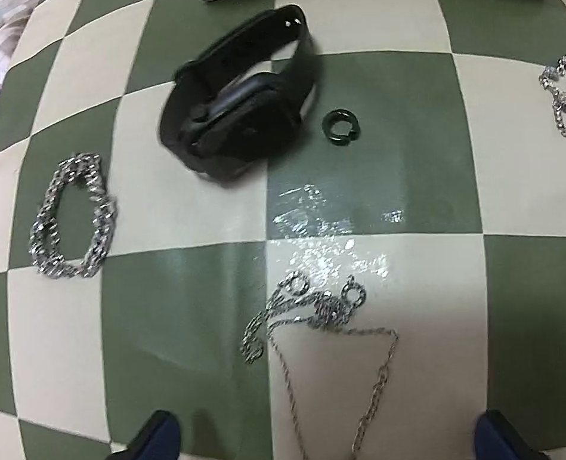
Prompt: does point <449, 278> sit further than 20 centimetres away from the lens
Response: No.

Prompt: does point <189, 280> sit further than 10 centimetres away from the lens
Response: Yes.

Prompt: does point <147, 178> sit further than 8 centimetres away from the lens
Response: Yes.

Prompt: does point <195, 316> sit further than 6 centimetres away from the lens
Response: Yes.

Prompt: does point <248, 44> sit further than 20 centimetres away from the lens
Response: No.

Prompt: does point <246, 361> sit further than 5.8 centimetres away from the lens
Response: Yes.

